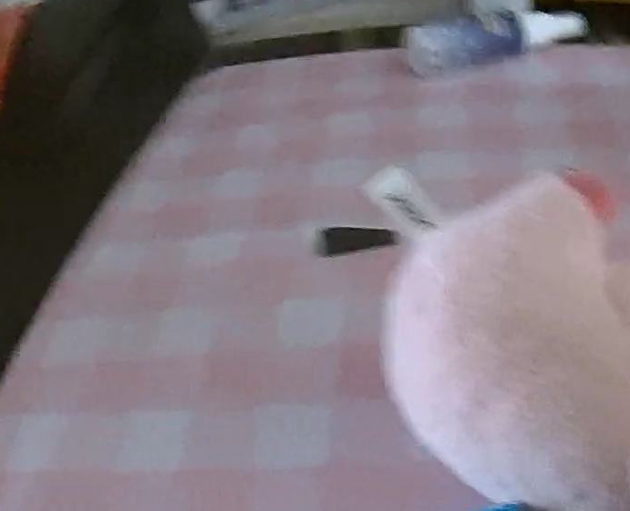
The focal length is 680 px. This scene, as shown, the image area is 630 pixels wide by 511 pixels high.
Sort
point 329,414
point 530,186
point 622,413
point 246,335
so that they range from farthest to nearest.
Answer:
point 246,335 → point 329,414 → point 530,186 → point 622,413

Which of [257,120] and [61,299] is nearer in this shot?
[61,299]

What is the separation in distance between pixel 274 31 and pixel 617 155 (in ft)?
0.998

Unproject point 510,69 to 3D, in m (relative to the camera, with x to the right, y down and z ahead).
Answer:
(0.115, -0.119, 0.403)

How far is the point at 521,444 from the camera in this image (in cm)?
14.9

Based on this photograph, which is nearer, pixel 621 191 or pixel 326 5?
pixel 621 191

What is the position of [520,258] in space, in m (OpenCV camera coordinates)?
(0.049, 0.000, 0.159)

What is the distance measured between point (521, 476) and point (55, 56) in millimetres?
406

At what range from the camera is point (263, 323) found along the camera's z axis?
0.265 m

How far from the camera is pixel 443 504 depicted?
0.617ft

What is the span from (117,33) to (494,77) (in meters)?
0.248

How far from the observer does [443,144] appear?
34.3cm

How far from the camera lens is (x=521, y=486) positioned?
0.151 m

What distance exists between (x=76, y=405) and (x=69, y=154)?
155mm

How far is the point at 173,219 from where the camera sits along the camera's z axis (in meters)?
0.339

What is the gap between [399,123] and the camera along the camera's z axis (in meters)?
0.369

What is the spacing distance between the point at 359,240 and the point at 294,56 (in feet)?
0.788

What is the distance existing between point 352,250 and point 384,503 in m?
0.122

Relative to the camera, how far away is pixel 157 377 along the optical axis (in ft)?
0.836

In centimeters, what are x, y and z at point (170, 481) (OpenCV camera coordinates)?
(-5.0, 7.3, 21.6)

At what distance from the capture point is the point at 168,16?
475 mm

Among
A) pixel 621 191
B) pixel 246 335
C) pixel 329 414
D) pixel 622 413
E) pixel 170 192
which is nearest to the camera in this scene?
pixel 622 413
